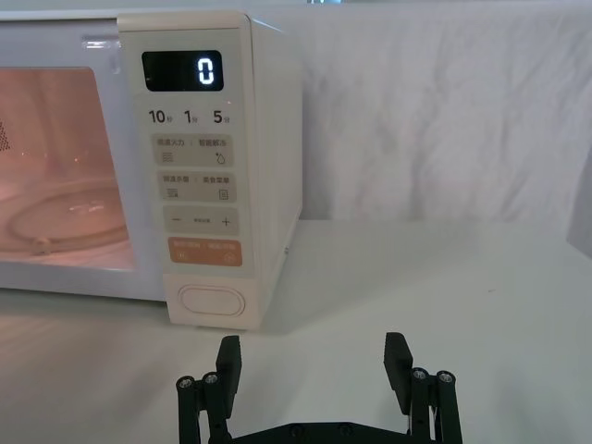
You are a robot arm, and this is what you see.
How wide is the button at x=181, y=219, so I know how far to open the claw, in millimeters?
21mm.
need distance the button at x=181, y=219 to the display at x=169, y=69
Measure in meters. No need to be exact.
0.10m.
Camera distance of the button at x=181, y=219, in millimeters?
273mm.
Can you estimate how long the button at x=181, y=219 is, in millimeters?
57mm.
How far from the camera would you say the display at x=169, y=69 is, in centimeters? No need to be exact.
23cm.
